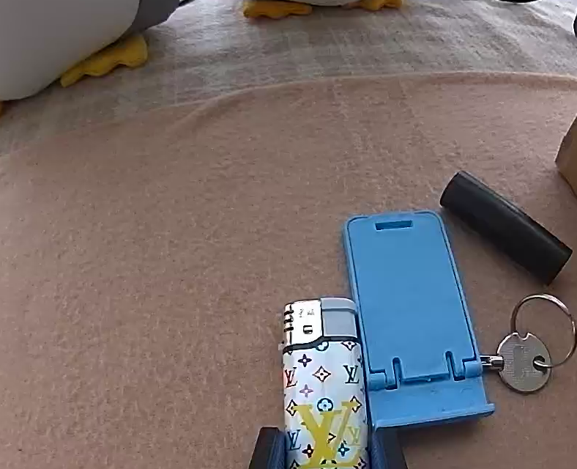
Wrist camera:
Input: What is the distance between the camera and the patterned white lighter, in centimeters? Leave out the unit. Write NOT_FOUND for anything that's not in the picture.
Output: 10.8
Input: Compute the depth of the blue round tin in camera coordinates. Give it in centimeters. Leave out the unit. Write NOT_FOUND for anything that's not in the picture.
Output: NOT_FOUND
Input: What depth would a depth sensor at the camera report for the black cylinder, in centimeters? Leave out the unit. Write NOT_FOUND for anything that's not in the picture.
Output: 14.5
